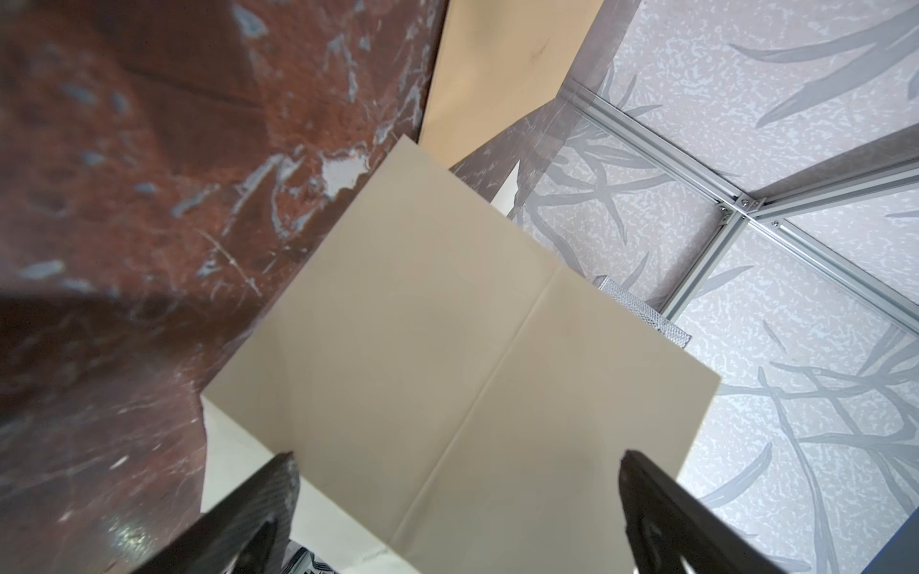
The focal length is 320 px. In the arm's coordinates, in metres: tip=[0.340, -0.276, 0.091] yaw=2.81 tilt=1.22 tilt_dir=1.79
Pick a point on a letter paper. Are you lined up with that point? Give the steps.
Letter paper: pixel (447, 357)
Where the gripper would land, going straight down: (333, 368)
Gap right in the picture: about 0.023 m
Gap up in the picture: about -0.007 m (measured in the arm's xy plane; from this camera angle, the point appears above the landing spot)
Picture right, in the arm's axes = (cos(yaw), sin(yaw)) = (cos(2.81), sin(2.81)) = (-0.946, 0.326)
Picture up, in the arm's axes = (-sin(yaw), cos(yaw)) = (-0.326, -0.946)
Move = gap right * picture right + gap up * picture up = 0.023 * (-0.946, 0.326) + (-0.007) * (-0.326, -0.946) = (-0.019, 0.014) m
Target = tip + move = (0.340, -0.276) + (-0.019, 0.014) = (0.321, -0.262) m
Distance to move = sqrt((-0.019)^2 + 0.014^2) = 0.024 m
Lined up (within 0.02 m)? 0.024 >= 0.02, so no
